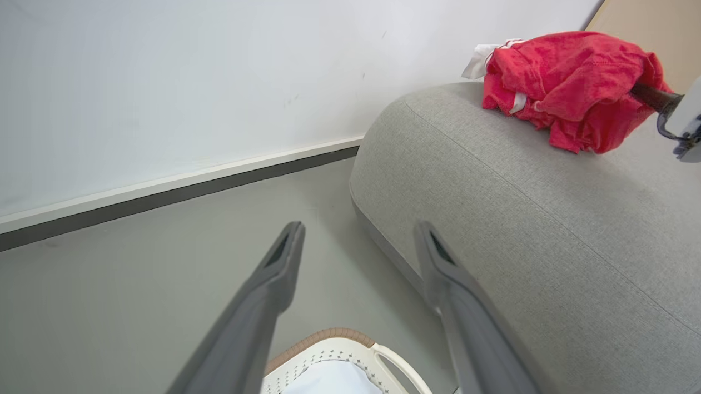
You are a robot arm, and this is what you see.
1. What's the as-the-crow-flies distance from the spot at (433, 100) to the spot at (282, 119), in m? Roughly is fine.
0.34 metres
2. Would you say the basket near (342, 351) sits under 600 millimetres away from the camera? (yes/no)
yes
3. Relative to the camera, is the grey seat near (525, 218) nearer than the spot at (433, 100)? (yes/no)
yes
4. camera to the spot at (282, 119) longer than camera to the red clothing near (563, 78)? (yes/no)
yes
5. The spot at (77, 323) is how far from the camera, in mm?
388 millimetres
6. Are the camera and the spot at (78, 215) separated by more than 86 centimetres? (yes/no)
no
